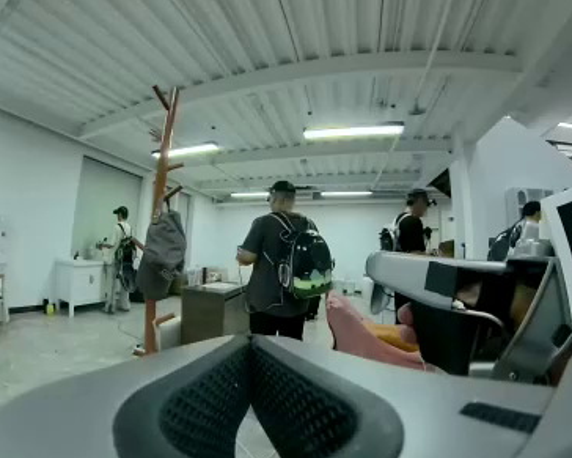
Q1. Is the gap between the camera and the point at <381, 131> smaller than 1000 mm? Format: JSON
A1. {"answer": false}

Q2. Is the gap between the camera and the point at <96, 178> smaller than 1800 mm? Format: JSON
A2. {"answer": false}

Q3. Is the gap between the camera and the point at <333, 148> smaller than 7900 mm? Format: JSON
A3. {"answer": true}

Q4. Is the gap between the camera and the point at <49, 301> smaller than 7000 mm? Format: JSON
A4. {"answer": true}

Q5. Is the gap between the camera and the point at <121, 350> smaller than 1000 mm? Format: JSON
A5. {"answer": false}

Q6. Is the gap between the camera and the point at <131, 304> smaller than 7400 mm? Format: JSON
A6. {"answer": true}

